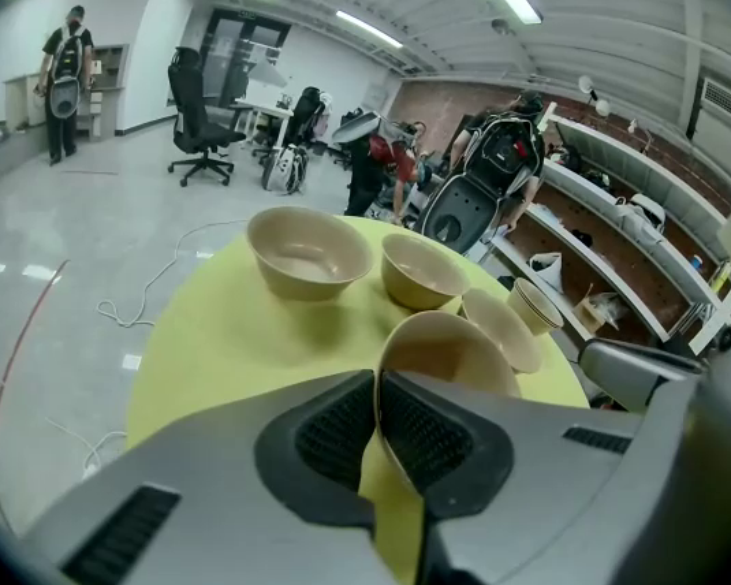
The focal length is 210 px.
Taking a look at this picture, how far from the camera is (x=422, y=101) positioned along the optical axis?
3.385 metres

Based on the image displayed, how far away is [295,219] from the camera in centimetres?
21.2

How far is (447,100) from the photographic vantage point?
9.329 feet

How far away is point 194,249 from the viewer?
108.0 centimetres

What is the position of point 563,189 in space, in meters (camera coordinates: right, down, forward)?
(2.147, -1.064, 1.517)

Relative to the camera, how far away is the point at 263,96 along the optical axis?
1.449 meters

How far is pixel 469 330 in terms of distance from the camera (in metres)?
0.132

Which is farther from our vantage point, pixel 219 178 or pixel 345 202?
pixel 345 202

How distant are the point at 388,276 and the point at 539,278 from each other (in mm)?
1833

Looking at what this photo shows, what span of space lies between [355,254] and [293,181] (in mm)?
2227

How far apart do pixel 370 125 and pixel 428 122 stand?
297.2cm

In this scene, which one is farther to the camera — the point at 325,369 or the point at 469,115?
the point at 469,115

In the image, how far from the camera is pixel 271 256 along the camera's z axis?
200 mm

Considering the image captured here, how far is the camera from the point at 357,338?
7.69 inches

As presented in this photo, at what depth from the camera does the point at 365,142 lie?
156.5 centimetres

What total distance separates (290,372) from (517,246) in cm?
273.5

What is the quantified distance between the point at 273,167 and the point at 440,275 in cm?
214.4

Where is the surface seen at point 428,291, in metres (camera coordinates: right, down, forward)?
(0.063, 0.000, 0.204)

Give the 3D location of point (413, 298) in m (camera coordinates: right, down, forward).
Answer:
(0.052, 0.007, 0.223)

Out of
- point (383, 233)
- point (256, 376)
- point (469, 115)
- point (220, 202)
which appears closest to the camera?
point (256, 376)

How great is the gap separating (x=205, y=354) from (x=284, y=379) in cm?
6.3

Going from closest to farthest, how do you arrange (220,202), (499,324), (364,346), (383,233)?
(364,346)
(499,324)
(383,233)
(220,202)
